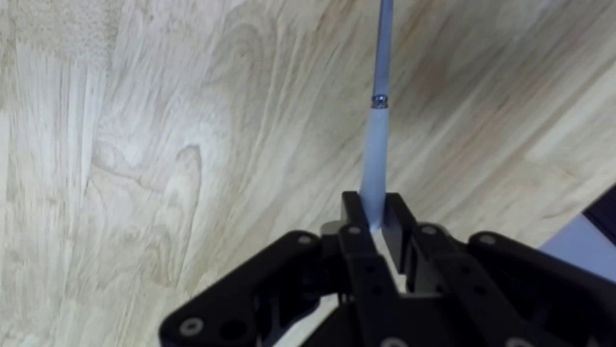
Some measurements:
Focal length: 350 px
[INFO] how much farther pixel (10, 49) is than the spoon located at (378, 117) (inches): 1.9
[INFO] how much farther pixel (466, 118) is than pixel (409, 299) (inches): 4.9
[INFO] how much farther pixel (81, 300) is than pixel (233, 140) (inches): 3.5
[INFO] pixel (352, 252) depth value (inches): 4.2
[INFO] pixel (209, 132) distance from lens (inches): 8.9
[INFO] range the spoon located at (378, 117) to pixel (10, 49) (inches): 8.4
[INFO] distance between pixel (466, 118) and pixel (81, 300) (inches): 13.9
